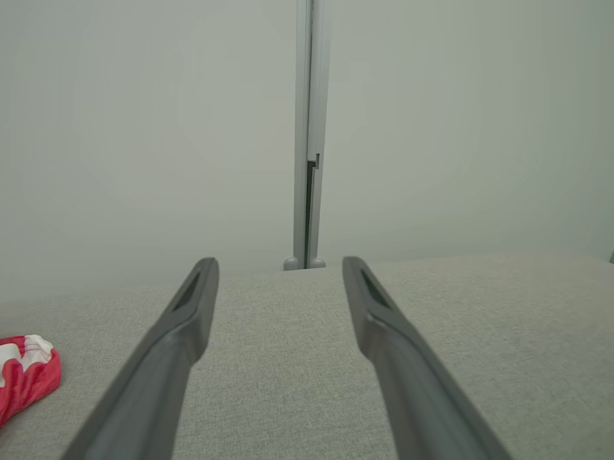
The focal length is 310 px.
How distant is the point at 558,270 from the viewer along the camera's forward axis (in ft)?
1.653

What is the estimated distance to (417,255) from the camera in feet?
2.815

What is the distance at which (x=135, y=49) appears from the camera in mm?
573

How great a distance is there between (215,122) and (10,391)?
562mm

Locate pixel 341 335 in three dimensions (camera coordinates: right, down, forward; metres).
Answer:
(0.036, 0.109, 0.321)

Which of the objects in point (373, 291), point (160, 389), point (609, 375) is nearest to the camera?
point (160, 389)

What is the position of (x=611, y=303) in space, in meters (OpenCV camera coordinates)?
(0.396, 0.095, 0.409)

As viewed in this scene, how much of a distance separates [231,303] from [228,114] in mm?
436

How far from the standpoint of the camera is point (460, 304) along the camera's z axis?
1.265 feet

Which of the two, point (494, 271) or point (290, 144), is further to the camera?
point (290, 144)

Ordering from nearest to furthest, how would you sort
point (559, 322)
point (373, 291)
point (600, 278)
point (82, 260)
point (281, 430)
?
1. point (373, 291)
2. point (281, 430)
3. point (559, 322)
4. point (600, 278)
5. point (82, 260)

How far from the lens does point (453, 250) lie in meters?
0.874

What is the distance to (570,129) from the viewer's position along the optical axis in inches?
32.23

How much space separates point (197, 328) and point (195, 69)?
2.163 feet

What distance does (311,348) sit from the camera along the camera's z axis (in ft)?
0.984

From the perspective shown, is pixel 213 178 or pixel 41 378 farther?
pixel 213 178

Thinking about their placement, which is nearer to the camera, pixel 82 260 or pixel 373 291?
pixel 373 291

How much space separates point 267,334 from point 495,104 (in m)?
0.763

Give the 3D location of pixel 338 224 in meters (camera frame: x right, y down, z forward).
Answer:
(0.077, -0.013, 0.786)

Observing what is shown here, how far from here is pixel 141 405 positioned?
57 mm

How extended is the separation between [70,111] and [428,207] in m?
0.820

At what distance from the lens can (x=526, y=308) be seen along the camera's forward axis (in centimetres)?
38.2

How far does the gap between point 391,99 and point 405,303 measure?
499mm
